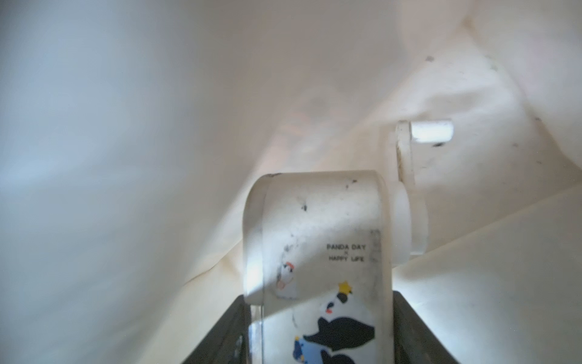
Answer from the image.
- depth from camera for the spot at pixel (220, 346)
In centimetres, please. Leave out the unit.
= 7
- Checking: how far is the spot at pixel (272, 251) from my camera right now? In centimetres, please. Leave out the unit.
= 8
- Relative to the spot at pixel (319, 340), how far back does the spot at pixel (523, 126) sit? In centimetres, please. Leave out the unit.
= 5
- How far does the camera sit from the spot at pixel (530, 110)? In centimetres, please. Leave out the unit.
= 12
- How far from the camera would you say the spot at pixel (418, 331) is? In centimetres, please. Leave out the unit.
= 7
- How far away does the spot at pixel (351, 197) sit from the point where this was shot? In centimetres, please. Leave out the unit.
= 8
